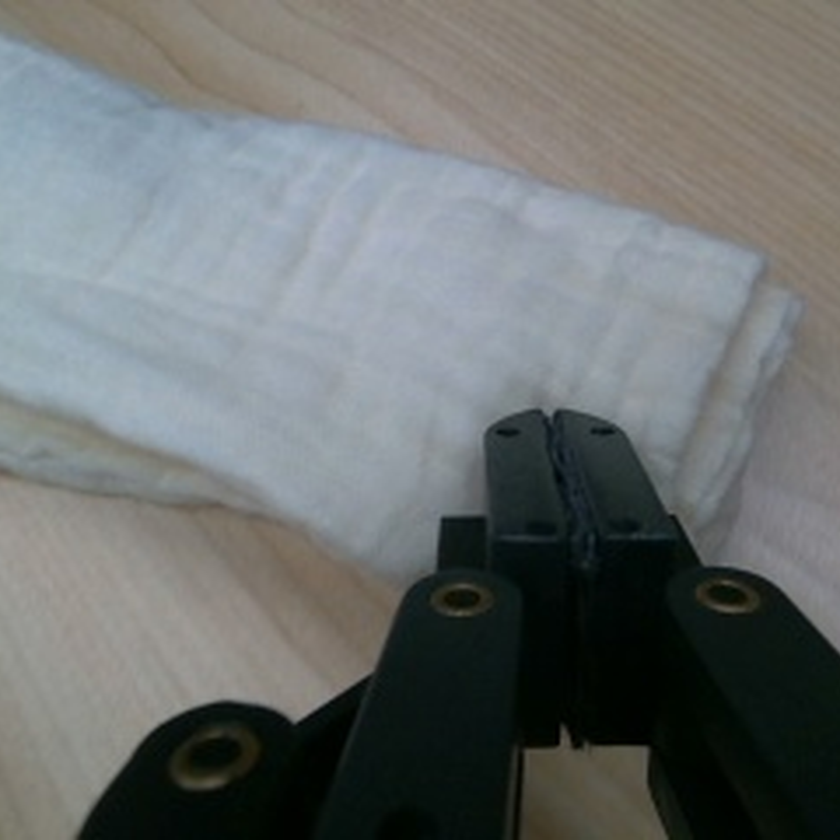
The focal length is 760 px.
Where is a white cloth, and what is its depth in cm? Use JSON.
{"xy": [243, 309], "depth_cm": 11.2}
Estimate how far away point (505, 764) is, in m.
0.051
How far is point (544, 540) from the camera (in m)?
0.074
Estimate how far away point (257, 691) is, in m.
0.109
